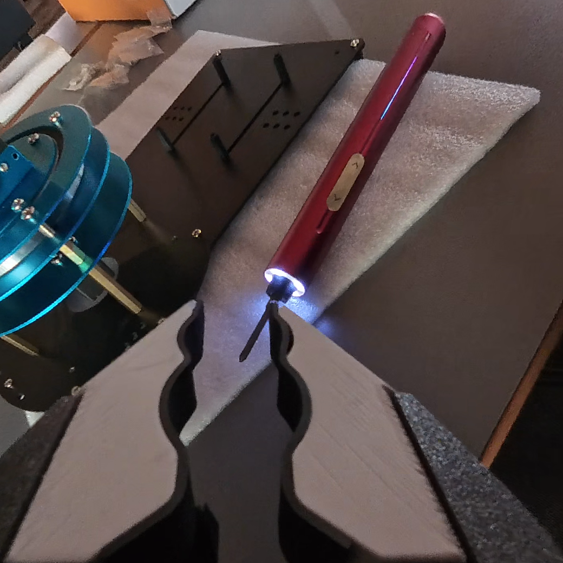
### Tell me the distance from the camera to point (156, 462). I need it in mm.
72

### is the white foam sheet at (449, 121) nearer to camera compared to the black plate at (229, 121)
yes

### Tell me the distance between the white foam sheet at (449, 121) and point (144, 431). I need it in mm.
209

